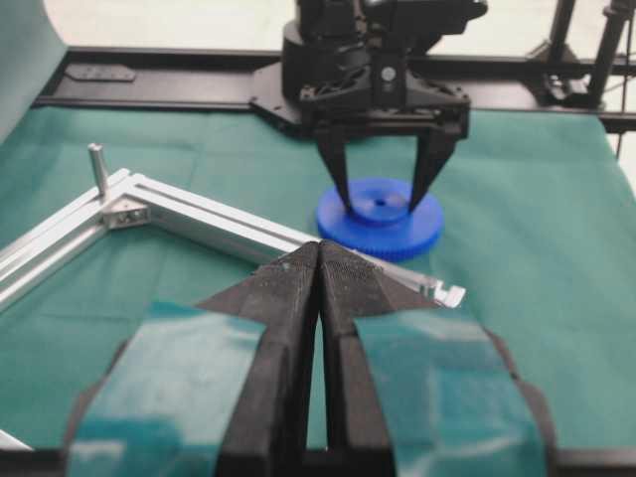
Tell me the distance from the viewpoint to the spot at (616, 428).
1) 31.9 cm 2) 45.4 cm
2
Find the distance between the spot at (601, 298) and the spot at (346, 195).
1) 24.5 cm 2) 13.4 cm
1
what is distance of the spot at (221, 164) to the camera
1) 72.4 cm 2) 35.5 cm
1
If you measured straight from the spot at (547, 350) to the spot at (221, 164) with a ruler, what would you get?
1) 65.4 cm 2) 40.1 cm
2
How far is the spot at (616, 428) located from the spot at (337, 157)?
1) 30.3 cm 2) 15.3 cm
1
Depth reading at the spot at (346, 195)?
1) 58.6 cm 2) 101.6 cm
1
